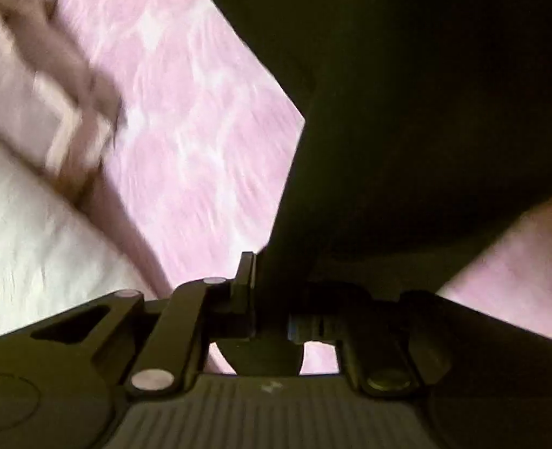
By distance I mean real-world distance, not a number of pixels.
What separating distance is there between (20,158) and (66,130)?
94mm

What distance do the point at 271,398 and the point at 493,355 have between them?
0.138 feet

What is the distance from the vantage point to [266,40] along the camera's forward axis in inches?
14.91

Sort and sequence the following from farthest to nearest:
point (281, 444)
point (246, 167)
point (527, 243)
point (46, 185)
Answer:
point (46, 185) → point (246, 167) → point (527, 243) → point (281, 444)

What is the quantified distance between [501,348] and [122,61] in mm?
611

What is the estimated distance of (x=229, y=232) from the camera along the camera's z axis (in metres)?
0.45

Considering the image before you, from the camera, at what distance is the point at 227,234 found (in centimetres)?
44.8

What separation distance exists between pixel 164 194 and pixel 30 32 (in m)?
0.45

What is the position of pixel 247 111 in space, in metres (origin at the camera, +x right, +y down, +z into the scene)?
(-0.030, -0.119, 0.416)

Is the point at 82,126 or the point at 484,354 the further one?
the point at 82,126

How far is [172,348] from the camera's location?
0.07 meters

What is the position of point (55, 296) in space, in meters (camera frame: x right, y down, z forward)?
(-0.285, 0.100, 0.468)

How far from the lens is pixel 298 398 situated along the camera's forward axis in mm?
62

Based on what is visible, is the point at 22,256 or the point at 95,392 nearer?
the point at 95,392

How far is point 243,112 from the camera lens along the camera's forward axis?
41.9cm

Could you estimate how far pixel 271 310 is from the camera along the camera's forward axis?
10.7 cm

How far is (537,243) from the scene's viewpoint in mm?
262

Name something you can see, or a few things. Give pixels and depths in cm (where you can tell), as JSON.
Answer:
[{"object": "black garment", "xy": [414, 39]}, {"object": "pink bed cover", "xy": [182, 82], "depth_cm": 47.0}]
